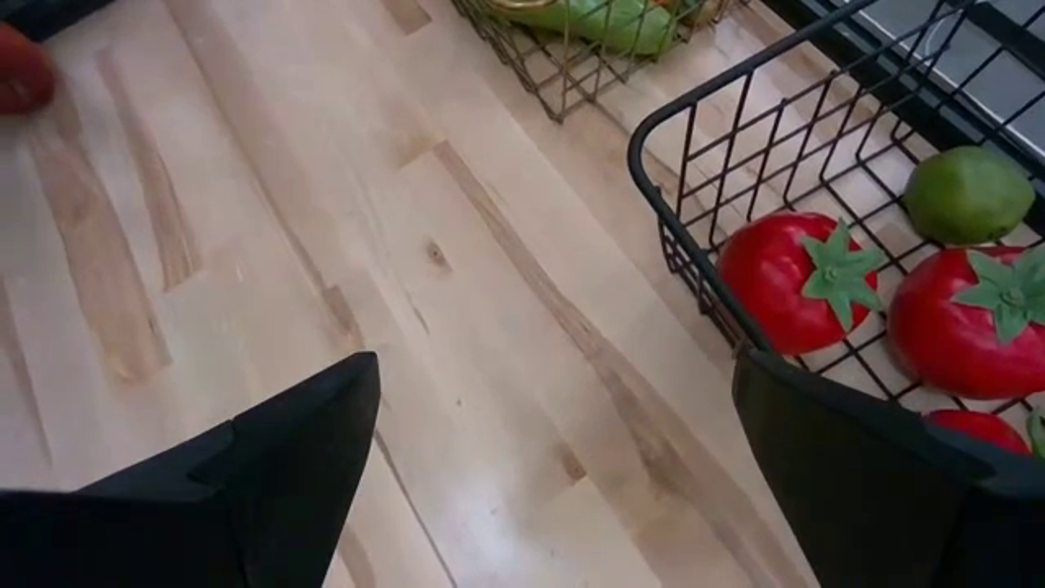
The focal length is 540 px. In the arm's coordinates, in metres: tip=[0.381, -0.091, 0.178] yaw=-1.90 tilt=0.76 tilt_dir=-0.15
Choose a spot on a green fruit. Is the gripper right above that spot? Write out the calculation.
Green fruit: at (967, 193)
Spot straight below the gripper: (598, 454)
Error right in the image ~ 0.184 m
Error up in the image ~ 0.115 m
Image right, in the arm's axes = (cos(yaw), sin(yaw)) = (cos(-1.90), sin(-1.90)) = (-0.323, -0.946)
Image up, in the arm's axes = (-sin(yaw), cos(yaw)) = (0.946, -0.323)
Move = error right * image right + error up * image up = 0.184 * (-0.323, -0.946) + 0.115 * (0.946, -0.323) = (0.049, -0.211) m
New position = tip + move = (0.381, -0.091) + (0.049, -0.211) = (0.430, -0.302) m
Distance to move = sqrt(0.049**2 + (-0.211)**2) = 0.217 m
Lined up (within 0.02 m)? 0.217 >= 0.02, so no
